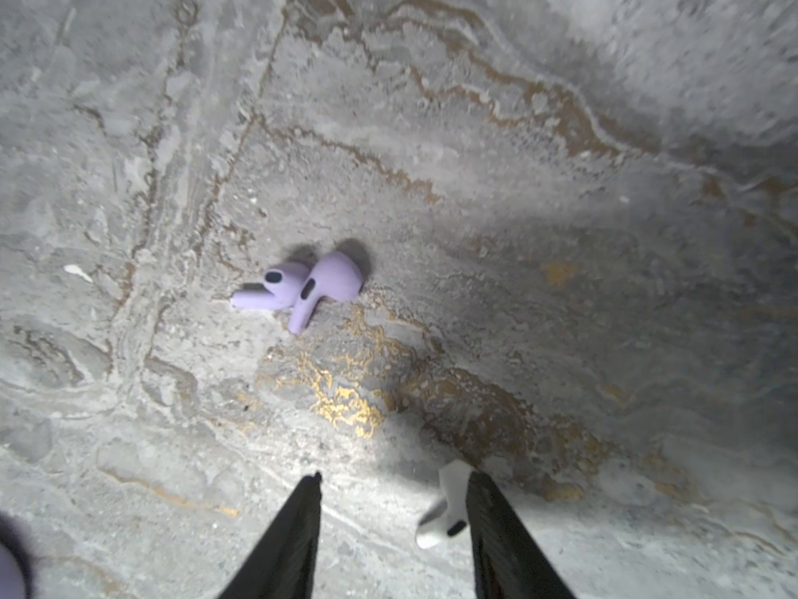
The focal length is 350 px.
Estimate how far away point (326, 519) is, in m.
0.130
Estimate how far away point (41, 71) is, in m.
0.145
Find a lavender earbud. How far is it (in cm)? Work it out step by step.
Pixel: (334, 277)
Opposite edges: (294, 306), (356, 266)
Size in pixels = sqrt((356 - 294)**2 + (306 - 266)**2) = 74 px
Physical size ~ 2.4 cm
Depth = focal length * physical size / size in pixels = 350 * 2.4 / 74 = 11.4 cm
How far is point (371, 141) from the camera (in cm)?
12.0
